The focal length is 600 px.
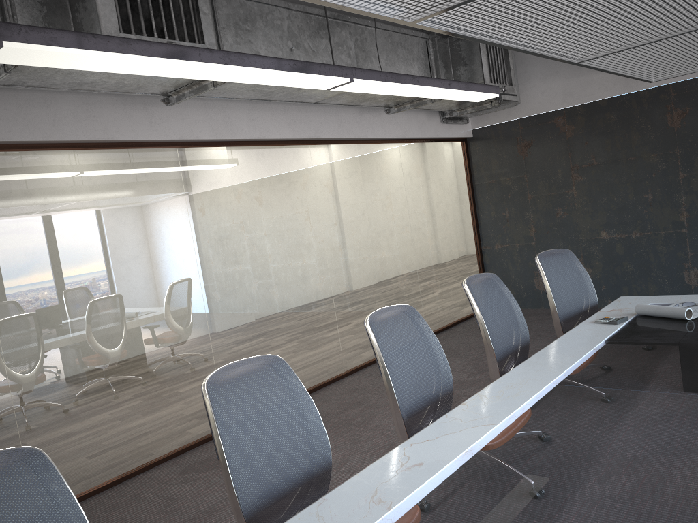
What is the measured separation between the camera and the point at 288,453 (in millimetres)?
2262

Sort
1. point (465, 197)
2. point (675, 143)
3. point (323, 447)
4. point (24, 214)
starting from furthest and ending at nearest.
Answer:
point (465, 197) > point (675, 143) > point (24, 214) > point (323, 447)

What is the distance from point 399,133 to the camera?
7.03m

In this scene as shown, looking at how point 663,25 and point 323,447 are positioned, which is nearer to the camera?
point 323,447

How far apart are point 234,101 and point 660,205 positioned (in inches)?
196

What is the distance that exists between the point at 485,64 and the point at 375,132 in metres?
1.39

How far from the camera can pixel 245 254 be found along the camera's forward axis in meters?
5.36

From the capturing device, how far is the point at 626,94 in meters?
7.02

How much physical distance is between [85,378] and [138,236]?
3.61ft

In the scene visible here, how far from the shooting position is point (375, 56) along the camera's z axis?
5.20m

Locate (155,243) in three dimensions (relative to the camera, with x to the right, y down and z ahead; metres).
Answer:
(-1.50, -0.14, 4.69)

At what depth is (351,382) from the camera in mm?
6010

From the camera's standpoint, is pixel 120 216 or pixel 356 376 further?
pixel 356 376

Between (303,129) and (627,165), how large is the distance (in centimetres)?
395

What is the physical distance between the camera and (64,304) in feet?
13.6

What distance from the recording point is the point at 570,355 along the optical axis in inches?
125

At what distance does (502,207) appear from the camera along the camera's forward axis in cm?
824

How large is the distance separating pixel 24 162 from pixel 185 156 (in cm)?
126

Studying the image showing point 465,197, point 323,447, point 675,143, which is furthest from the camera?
point 465,197

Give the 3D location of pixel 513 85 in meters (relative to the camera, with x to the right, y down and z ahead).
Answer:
(1.73, -1.86, 6.37)

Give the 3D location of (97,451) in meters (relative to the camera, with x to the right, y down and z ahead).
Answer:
(-1.76, 1.34, 4.25)

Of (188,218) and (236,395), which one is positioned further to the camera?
(188,218)

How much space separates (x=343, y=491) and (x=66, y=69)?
271 centimetres
